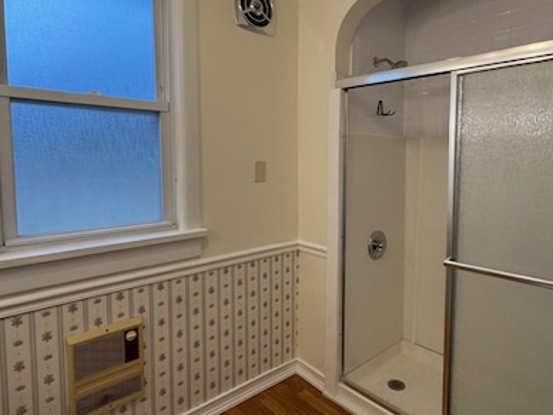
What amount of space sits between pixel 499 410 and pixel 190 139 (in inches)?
69.8

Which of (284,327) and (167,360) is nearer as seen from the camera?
(167,360)

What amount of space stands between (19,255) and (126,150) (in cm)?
56

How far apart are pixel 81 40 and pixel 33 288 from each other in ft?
3.22

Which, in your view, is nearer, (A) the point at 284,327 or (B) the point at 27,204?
(B) the point at 27,204

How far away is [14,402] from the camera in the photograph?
4.90 ft

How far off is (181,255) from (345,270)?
2.88ft

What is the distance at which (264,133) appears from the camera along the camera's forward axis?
205 centimetres

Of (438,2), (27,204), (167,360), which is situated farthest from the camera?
(438,2)

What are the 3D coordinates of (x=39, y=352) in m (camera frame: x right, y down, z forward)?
(-0.87, 0.53, 1.52)

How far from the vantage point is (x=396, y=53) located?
7.60 ft

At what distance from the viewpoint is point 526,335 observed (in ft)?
4.44

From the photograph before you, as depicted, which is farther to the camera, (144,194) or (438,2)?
(438,2)

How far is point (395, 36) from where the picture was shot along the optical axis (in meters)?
2.28

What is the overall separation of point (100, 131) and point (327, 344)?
5.22 ft

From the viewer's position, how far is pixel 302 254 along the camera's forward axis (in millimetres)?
2274

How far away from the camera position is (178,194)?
5.95 ft

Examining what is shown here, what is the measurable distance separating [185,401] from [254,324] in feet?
1.57

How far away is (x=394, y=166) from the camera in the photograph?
7.50ft

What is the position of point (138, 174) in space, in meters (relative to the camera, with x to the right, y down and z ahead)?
(-0.61, -0.16, 1.74)

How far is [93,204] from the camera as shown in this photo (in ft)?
5.41

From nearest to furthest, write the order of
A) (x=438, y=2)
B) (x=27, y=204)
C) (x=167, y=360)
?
(x=27, y=204), (x=167, y=360), (x=438, y=2)

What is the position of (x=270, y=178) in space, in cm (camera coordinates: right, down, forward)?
(-2, -17, 212)
